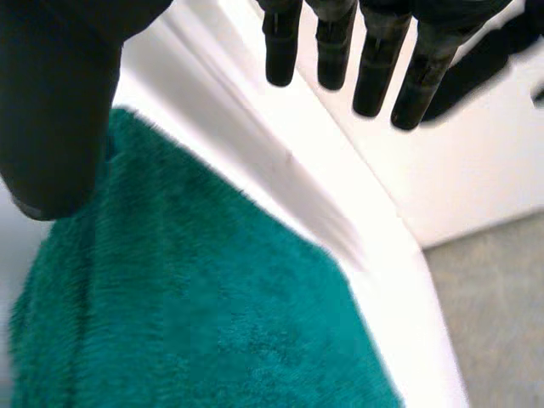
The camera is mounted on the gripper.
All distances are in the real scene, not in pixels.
> How far is the spot at pixel 426,263 from the spot at pixel 468,256? Answer in a sentence.
The estimated distance from the spot at pixel 468,256 to the spot at pixel 426,263 is 3.7 inches.
> How far is the spot at pixel 417,150 from the spot at pixel 238,105? Answer in a sentence.
The estimated distance from the spot at pixel 238,105 to the spot at pixel 417,150 is 17.8 inches.
> How far is the spot at pixel 462,252 from the spot at pixel 343,93? Answer in a sentence.
The estimated distance from the spot at pixel 343,93 to the spot at pixel 462,252 is 19.6 inches.
> Tell me: the spot at pixel 417,150 or the spot at pixel 238,105, which is nearer the camera? Answer in a sentence.
Between the spot at pixel 417,150 and the spot at pixel 238,105, the one that comes first in depth is the spot at pixel 238,105.
> Find the depth of the spot at pixel 462,252. Answer in a sentence.
Relative to the camera, the spot at pixel 462,252 sits at a depth of 31.2 inches.
